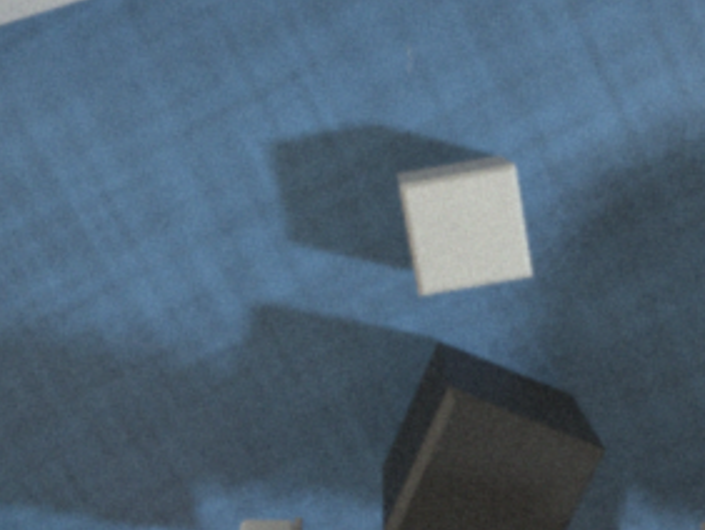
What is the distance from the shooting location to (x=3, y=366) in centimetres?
15.9

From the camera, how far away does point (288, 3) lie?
143mm

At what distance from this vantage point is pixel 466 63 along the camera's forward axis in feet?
0.472

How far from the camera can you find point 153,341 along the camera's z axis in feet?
0.515

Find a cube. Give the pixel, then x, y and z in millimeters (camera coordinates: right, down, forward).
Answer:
(488, 468), at (22, 32, 130)

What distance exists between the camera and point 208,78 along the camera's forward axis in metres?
0.146

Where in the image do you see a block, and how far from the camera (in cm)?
(466, 223), 13.1 cm

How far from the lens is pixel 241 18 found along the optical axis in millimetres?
143
